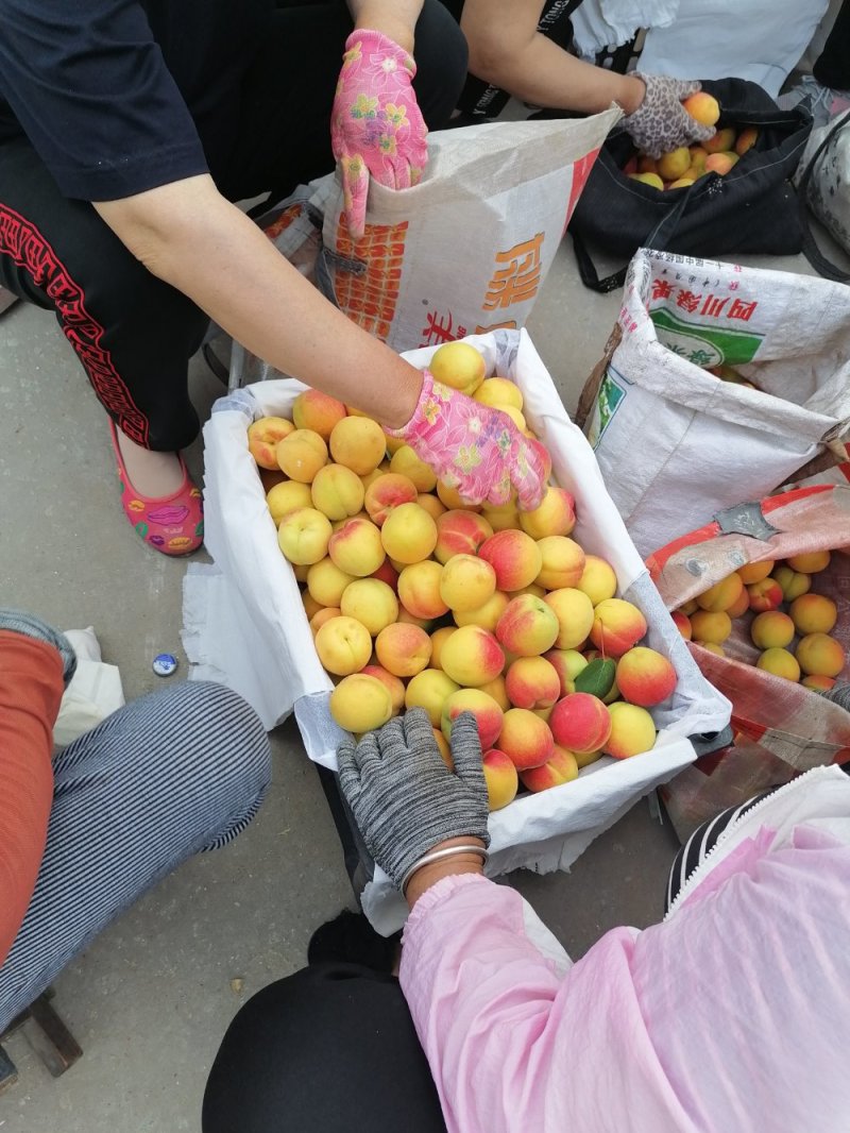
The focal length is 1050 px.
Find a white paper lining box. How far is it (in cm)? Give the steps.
Location: (292, 675)
Endpoints: (206, 503), (686, 761)
Apparent size = √((686 - 206)² + (761 - 503)²) = 545 px
True size ≈ 48.6 cm
Distance from the camera = focal length · true size / apparent size = 1050 · 48.6 / 545 = 93.6 cm
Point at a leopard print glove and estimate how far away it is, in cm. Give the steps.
Location: (664, 116)
Endpoints: (660, 156), (668, 79)
Apparent size = √((668 - 660)² + (156 - 79)²) = 77 px
True size ≈ 10.7 cm
Distance from the camera = focal length · true size / apparent size = 1050 · 10.7 / 77 = 145.9 cm
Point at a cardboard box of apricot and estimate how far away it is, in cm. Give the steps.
Location: (445, 607)
Endpoints: (205, 440), (681, 766)
Apparent size = √((681 - 205)² + (766 - 440)²) = 577 px
True size ≈ 50.3 cm
Distance from the camera = focal length · true size / apparent size = 1050 · 50.3 / 577 = 91.5 cm
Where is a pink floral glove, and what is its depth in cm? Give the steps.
Location: (376, 121)
Endpoints: (360, 235), (378, 33)
Apparent size = √((378 - 360)² + (235 - 33)²) = 203 px
True size ≈ 18.5 cm
Distance from the camera = focal length · true size / apparent size = 1050 · 18.5 / 203 = 95.7 cm
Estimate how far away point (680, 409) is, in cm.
101.8
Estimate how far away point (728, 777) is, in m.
1.005
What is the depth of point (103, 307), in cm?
89.5
